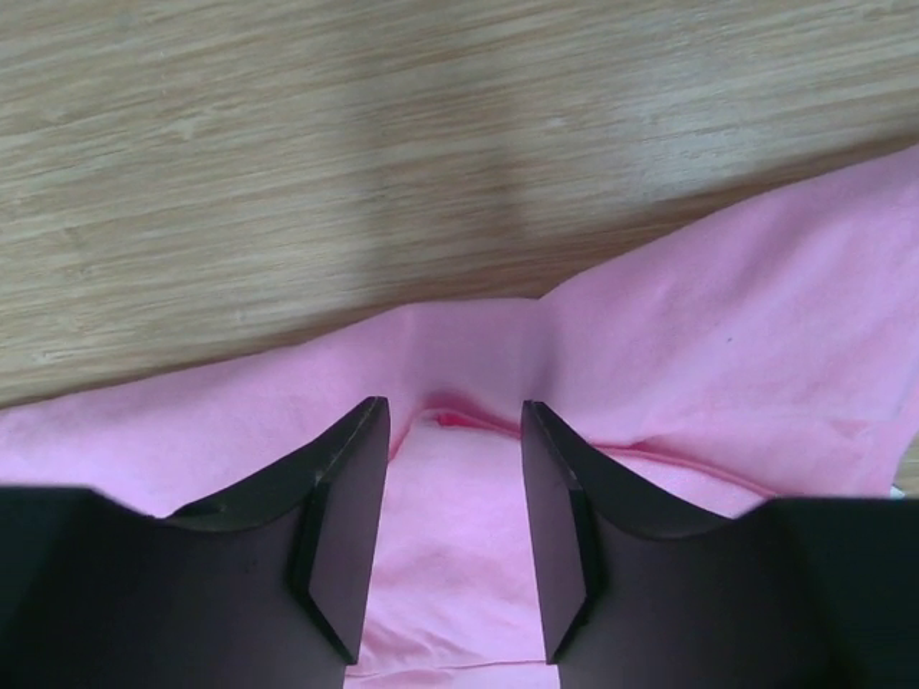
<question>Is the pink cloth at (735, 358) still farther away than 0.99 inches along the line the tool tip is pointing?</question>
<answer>no</answer>
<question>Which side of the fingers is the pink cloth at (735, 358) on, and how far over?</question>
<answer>3.0 inches right</answer>
